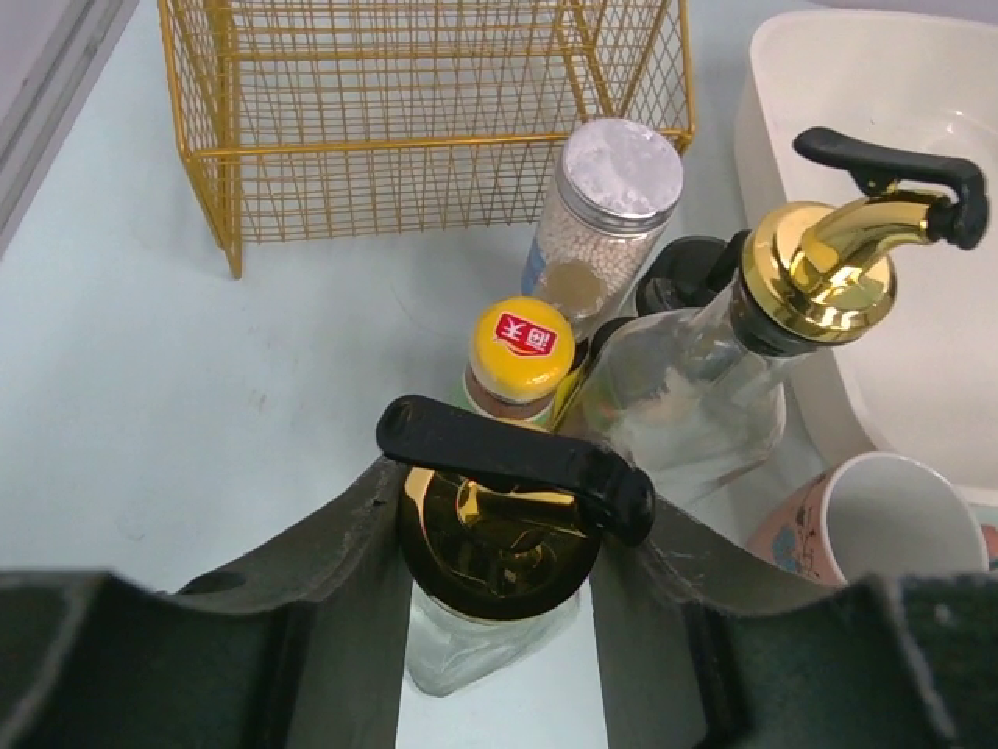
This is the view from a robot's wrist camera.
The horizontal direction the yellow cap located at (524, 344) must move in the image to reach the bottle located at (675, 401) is right.
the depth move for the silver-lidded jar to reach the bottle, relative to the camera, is closer
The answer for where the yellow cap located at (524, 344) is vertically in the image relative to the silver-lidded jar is down.
